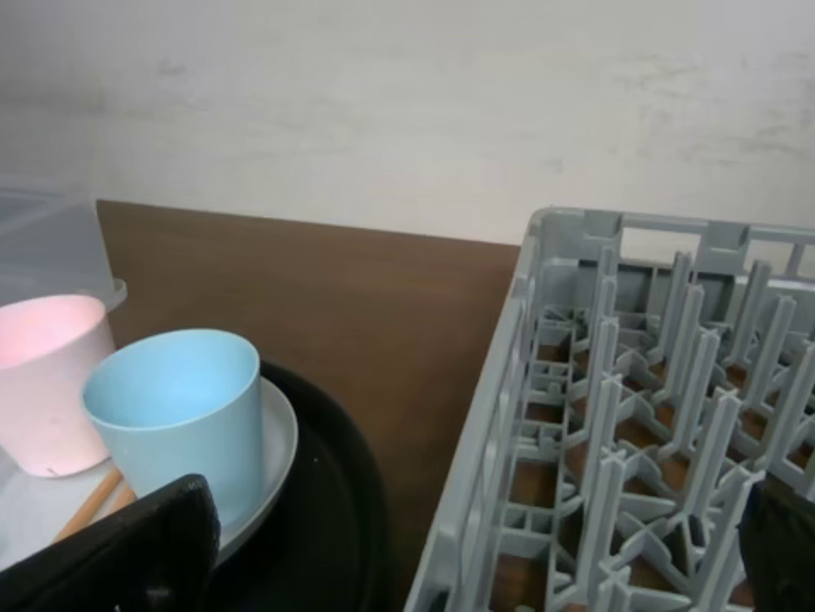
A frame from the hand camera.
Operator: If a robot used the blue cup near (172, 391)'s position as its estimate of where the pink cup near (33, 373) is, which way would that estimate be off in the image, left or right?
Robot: right
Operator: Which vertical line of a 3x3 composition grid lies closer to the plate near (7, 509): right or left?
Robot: left
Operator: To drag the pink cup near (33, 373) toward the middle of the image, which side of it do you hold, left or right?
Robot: right
